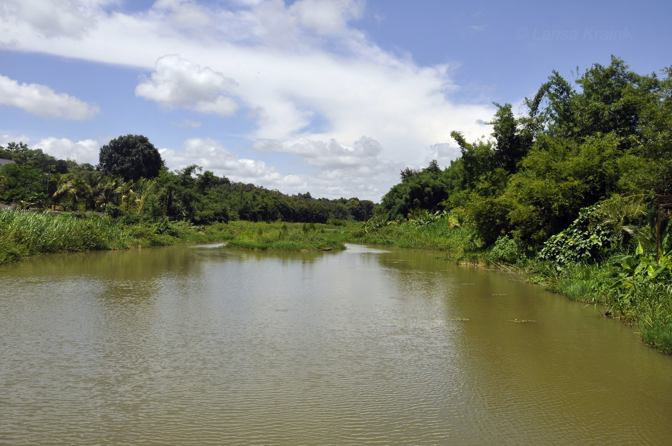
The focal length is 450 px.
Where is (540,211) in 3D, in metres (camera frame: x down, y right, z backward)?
(-0.38, 6.71, -14.60)

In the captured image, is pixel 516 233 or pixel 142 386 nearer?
pixel 142 386

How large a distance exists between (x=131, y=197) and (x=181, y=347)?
100 feet

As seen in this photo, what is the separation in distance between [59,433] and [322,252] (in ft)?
72.2

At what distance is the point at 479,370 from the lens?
5.77m

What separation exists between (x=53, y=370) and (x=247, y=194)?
160ft

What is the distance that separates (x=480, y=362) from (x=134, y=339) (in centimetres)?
503

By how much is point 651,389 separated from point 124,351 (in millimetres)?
6623

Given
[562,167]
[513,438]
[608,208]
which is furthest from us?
[562,167]

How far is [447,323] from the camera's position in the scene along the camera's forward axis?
27.4ft

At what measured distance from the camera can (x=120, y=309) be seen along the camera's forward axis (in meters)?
8.69

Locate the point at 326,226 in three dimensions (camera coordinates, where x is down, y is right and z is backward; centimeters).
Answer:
(42, -124, -5606)

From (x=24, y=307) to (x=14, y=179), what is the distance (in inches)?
1183

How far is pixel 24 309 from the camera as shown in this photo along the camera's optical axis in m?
8.30

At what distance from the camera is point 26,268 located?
14.1 metres

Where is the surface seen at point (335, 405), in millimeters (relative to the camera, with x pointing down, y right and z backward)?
(1875, -2, -4578)

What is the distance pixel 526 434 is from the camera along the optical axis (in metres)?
4.09

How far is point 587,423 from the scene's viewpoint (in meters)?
4.34

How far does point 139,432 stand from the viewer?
389 centimetres

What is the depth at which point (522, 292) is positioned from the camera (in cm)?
1210

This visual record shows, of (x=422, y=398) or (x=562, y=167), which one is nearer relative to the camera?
(x=422, y=398)

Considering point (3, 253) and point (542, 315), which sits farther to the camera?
point (3, 253)

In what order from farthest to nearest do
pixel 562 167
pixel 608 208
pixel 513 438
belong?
pixel 562 167 → pixel 608 208 → pixel 513 438
